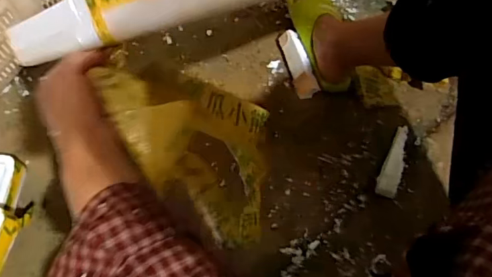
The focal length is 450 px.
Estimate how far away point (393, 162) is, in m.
0.793
